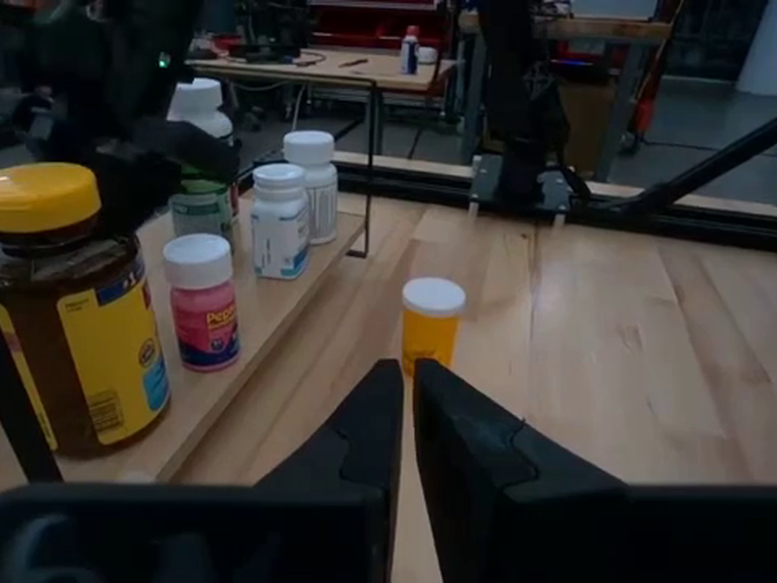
Input: A horizontal scan of the image sees the small white bottle at (306,144) before the yellow lid. At which edge, left or right, does the scan finish?
Output: left
Input: To place a cup beside the small white bottle at (306,144) on the side away from the yellow lid, should it go right or left of the small white bottle at (306,144) in the image?
Output: right
Input: First claim: the small white bottle at (306,144) is not nearer the camera than the pink medicine bottle at (198,264). Second claim: the pink medicine bottle at (198,264) is not nearer the camera than the small white bottle at (306,144). Which is accurate, the second claim or the first claim?
Output: the first claim
Input: In the OpenGL convention, where the camera looks down the negative z axis, which object has the more negative z value, the small white bottle at (306,144) or the yellow lid?
Output: the small white bottle
